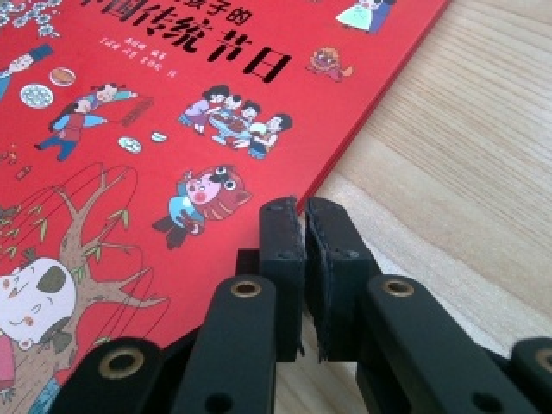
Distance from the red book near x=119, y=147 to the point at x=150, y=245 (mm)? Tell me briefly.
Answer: distance from the point at x=150, y=245 to the red book near x=119, y=147 is roughly 36 millimetres
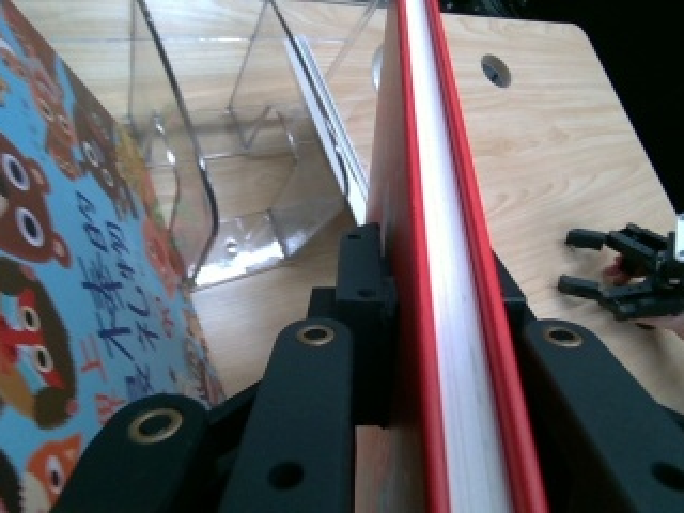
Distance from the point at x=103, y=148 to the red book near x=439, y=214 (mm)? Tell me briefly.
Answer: distance from the red book near x=439, y=214 to the point at x=103, y=148 is roughly 220 millimetres
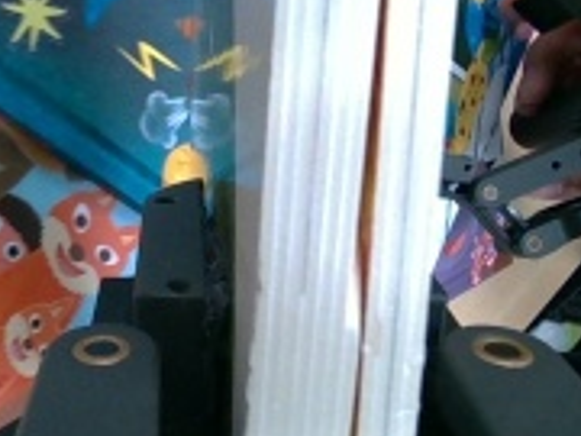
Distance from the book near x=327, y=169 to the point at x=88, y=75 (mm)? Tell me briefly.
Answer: distance from the point at x=88, y=75 to the book near x=327, y=169 is roughly 137 millimetres
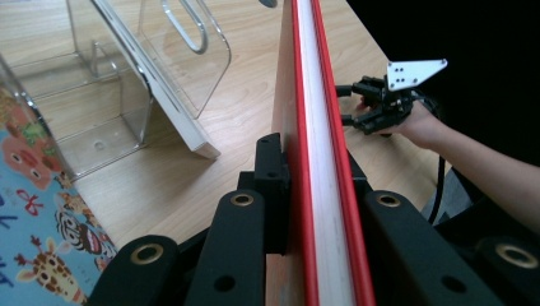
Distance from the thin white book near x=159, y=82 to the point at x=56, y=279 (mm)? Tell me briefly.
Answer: distance from the point at x=56, y=279 to the thin white book near x=159, y=82 is roughly 164 millimetres
